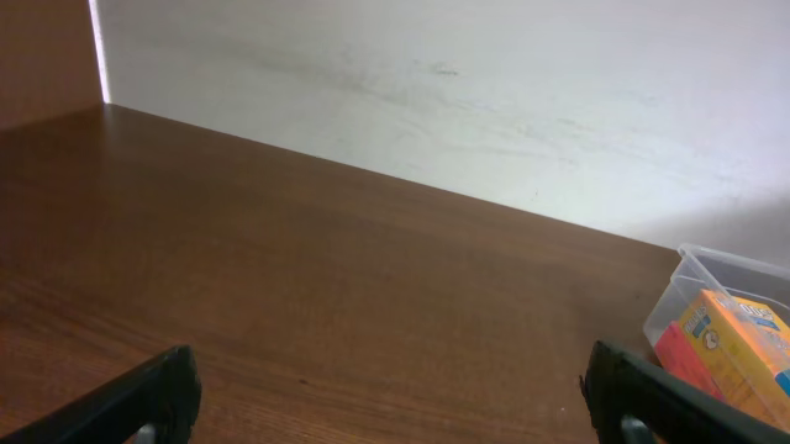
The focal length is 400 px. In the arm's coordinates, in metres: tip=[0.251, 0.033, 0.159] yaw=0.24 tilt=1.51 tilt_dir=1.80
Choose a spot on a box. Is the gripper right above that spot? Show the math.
Box: at (725, 300)
Spot straight below the gripper: below the image
Error right in the image ≈ 0.295 m
Error up in the image ≈ 0.187 m
Image right, in the arm's axes = (cos(yaw), sin(yaw)) = (cos(0.24), sin(0.24)) = (0.971, 0.238)
Image up, in the arm's axes = (-sin(yaw), cos(yaw)) = (-0.238, 0.971)
Move = error right · image right + error up · image up = 0.295 · (0.971, 0.238) + 0.187 · (-0.238, 0.971) = (0.242, 0.252) m
Target = tip + move = (0.251, 0.033) + (0.242, 0.252) = (0.493, 0.285) m
Distance to move = √(0.242² + 0.252²) = 0.349 m
Lined up (within 0.02 m)? 0.349 ≥ 0.02, so no
